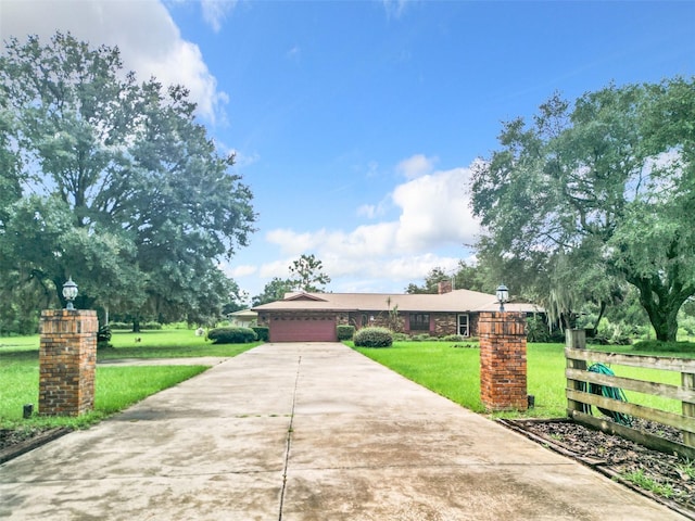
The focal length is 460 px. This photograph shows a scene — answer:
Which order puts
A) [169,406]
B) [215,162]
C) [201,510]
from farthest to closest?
[215,162] → [169,406] → [201,510]

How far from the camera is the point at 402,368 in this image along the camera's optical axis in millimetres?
13055

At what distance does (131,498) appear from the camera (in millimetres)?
3512

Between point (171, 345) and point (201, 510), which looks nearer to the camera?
point (201, 510)

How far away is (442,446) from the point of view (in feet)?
16.1

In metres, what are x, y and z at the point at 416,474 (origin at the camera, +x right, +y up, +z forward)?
(0.59, -1.85, 4.00)

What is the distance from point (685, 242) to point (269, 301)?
51.7 m

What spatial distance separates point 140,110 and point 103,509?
24.2 metres

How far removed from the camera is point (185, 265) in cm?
2277

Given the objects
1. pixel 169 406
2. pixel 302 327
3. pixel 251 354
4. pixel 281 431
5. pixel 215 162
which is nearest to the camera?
pixel 281 431

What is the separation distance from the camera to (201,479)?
393 centimetres

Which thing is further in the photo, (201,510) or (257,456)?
(257,456)

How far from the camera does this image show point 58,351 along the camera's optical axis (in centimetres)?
646

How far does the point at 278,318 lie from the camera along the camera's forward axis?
30969 millimetres

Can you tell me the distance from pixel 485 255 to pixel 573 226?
16.2 feet

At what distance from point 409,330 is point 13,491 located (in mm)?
31475

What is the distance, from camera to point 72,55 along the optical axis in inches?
911

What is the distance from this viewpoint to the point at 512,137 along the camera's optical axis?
2555 centimetres

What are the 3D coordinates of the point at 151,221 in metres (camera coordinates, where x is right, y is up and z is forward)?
(-9.82, 1.93, 23.30)

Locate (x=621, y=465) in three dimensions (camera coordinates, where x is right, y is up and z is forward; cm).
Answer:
(254, -190, 430)

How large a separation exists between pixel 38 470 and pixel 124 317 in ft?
175

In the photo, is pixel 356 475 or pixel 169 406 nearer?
pixel 356 475

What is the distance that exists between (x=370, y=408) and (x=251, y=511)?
401 cm
